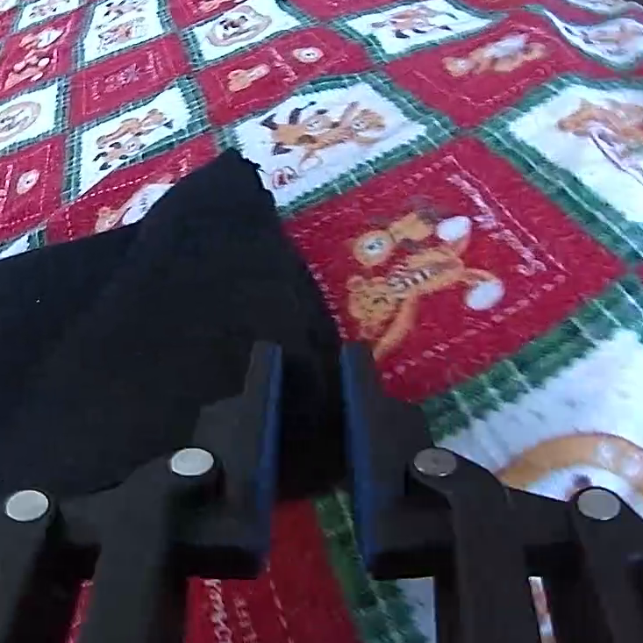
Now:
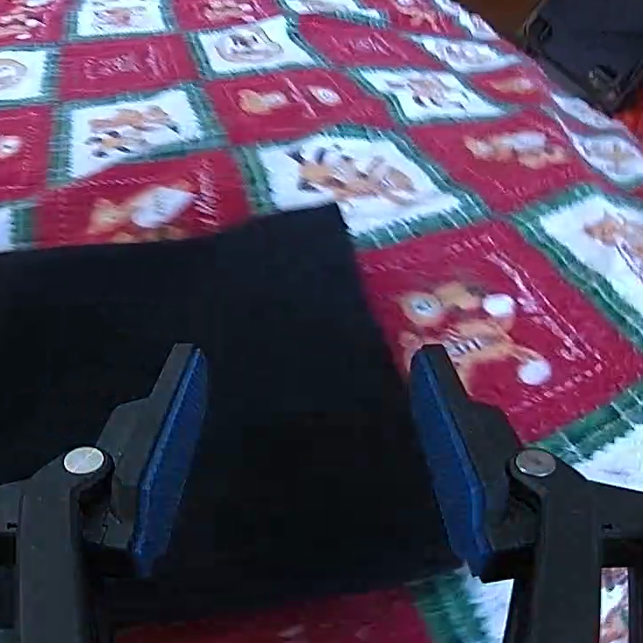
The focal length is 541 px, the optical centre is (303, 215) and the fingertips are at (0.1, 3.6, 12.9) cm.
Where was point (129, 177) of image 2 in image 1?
[125, 181]
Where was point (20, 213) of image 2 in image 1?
[35, 237]
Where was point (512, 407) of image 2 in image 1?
[454, 338]
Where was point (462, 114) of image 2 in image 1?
[447, 35]
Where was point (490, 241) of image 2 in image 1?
[453, 161]
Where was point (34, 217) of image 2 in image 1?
[46, 237]
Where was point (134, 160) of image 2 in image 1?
[128, 164]
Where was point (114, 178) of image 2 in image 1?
[112, 186]
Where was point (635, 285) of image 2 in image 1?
[611, 175]
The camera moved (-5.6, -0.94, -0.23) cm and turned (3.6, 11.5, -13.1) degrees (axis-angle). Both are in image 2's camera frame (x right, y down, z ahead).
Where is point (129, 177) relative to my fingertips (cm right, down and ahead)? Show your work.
In image 1: (125, 181)
Lens distortion: small
Corrected for the turn = (125, 181) rotated by (-3.6, -11.5, 13.1) degrees = (6, 157)
Shift in x = 6 - 129 = -123 px
Pixels from centre = 6 - 303 = -297 px
Depth = (focal length × move right - pixels from centre × move ahead) / shift = (541 × (-5.6) - (-297) × (-0.23)) / (-123) = (-3029.6 - 68.31) / (-123) = -3097.91 / (-123) = 25.2 cm
Right of the camera ≈ -8.4 cm
Down from the camera ≈ -1.8 cm
From the fingertips = (right, down, depth) - fingertips = (-8.4, -1.8, 25.2) - (0.1, 3.6, 12.9) = (-8.5, -5.4, 12.3) cm
If I closed now, would that point be between the fingertips? no
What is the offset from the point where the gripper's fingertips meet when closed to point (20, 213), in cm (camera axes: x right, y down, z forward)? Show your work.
In image 1: (35, 237)
Lens distortion: large, but it mostly cancels out here
Corrected for the turn = (35, 237) rotated by (-3.6, -11.5, 13.1) degrees = (-119, 193)
Shift in x = -119 - 20 = -139 px
Pixels from centre = -119 - 303 = -422 px
Depth = (focal length × move right - pixels from centre × move ahead) / shift = (541 × (-5.6) - (-422) × (-0.23)) / (-139) = (-3029.6 - 97.06) / (-139) = -3126.66 / (-139) = 22.5 cm
Right of the camera ≈ -13.1 cm
Down from the camera ≈ -0.1 cm
From the fingertips = (right, down, depth) - fingertips = (-13.1, -0.1, 22.5) - (0.1, 3.6, 12.9) = (-13.2, -3.7, 9.6) cm
If I closed now, would that point be between the fingertips? no
